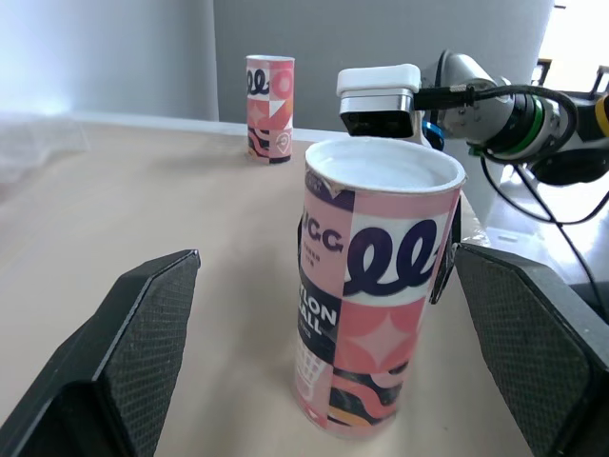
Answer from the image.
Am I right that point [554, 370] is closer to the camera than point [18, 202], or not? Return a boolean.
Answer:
true
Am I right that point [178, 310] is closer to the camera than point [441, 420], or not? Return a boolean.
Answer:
true
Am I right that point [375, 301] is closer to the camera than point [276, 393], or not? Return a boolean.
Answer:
true
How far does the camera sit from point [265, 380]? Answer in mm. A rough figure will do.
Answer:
223
